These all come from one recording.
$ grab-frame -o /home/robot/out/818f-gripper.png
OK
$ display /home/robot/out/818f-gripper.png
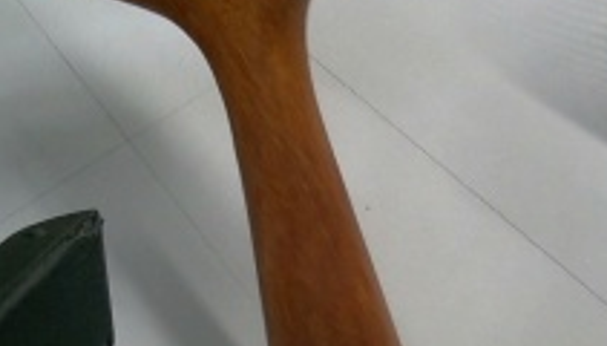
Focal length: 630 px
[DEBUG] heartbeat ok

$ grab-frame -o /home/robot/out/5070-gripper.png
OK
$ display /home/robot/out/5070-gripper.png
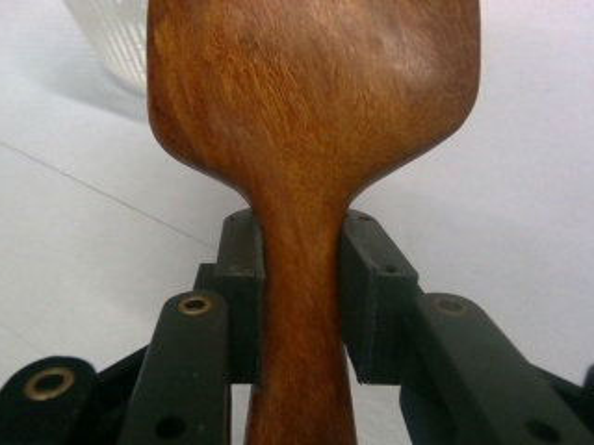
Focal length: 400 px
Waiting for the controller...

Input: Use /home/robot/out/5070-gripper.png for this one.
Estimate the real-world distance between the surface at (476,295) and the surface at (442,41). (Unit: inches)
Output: 6 inches
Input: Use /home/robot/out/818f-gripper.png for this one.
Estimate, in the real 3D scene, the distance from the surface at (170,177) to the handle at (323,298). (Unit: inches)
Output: 7 inches
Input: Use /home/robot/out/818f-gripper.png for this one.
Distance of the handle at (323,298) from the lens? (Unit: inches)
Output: 5 inches
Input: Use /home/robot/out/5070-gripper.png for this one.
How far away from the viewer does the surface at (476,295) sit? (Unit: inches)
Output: 8 inches
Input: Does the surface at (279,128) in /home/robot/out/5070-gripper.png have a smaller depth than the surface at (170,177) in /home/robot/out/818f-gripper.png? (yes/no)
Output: yes
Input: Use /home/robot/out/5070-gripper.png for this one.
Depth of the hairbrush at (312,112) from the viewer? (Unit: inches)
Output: 3 inches
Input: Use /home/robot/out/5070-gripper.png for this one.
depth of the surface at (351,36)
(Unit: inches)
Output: 3 inches
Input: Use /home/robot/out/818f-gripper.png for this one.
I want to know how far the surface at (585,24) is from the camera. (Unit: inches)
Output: 11 inches
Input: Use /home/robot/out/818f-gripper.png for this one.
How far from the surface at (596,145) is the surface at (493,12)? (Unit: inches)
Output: 4 inches
